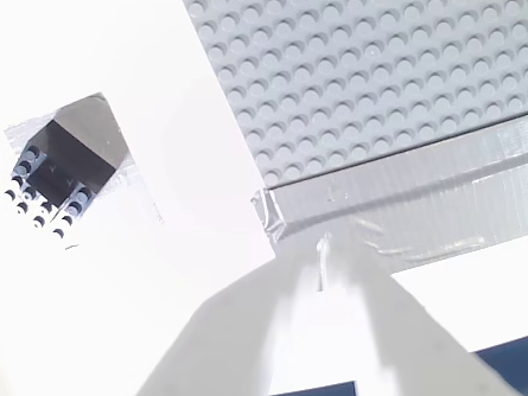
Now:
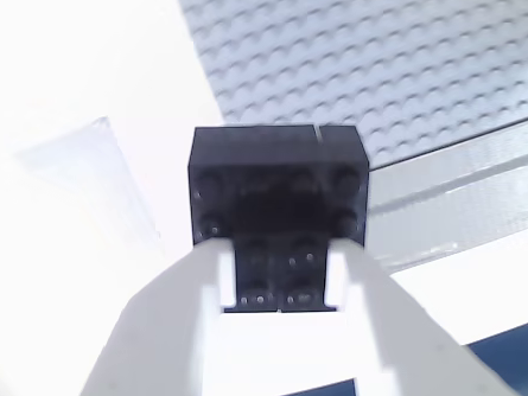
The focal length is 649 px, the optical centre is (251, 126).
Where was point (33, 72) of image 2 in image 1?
[25, 48]
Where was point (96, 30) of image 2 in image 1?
[89, 1]
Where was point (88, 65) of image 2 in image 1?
[81, 40]
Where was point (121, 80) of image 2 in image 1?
[116, 55]
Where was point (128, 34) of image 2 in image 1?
[122, 6]
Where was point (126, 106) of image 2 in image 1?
[122, 83]
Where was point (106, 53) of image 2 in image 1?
[99, 27]
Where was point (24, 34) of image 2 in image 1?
[14, 8]
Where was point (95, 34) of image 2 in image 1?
[87, 6]
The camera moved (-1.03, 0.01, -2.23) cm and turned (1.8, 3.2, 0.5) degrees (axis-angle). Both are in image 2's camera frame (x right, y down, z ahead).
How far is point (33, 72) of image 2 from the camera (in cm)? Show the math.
Match in image 1: (25, 48)
Lens distortion: too large to triangulate
Depth by eye ≈ 24.5 cm
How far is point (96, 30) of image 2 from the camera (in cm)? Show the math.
Match in image 1: (89, 1)
Lens distortion: too large to triangulate
Depth by eye ≈ 23.3 cm
